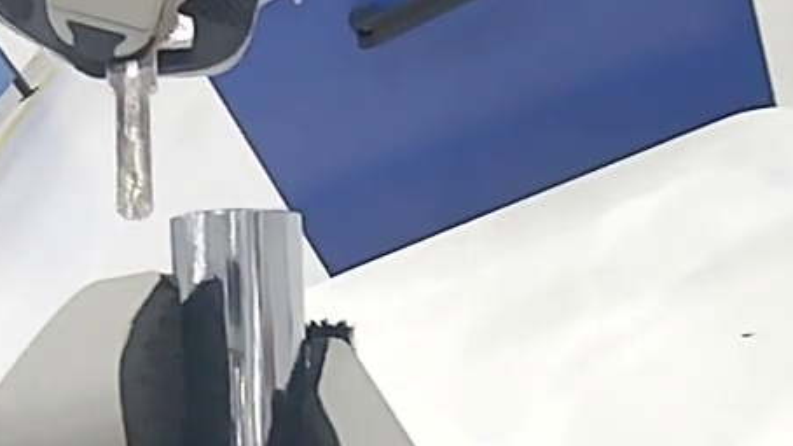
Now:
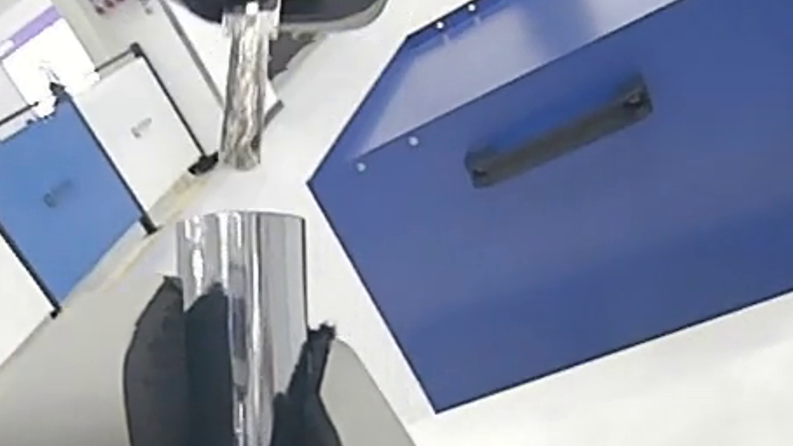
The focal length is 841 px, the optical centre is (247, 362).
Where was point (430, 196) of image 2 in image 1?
[317, 58]
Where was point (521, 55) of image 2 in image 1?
out of view
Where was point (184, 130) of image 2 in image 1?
out of view
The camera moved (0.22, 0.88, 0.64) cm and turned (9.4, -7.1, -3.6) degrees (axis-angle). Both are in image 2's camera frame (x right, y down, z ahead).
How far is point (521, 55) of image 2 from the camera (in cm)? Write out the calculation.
In image 1: out of view, so can't triangulate
Depth by eye ~ 71.5 cm
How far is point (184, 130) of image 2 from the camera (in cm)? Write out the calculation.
In image 1: out of view, so can't triangulate
Depth by eye ~ 660.4 cm
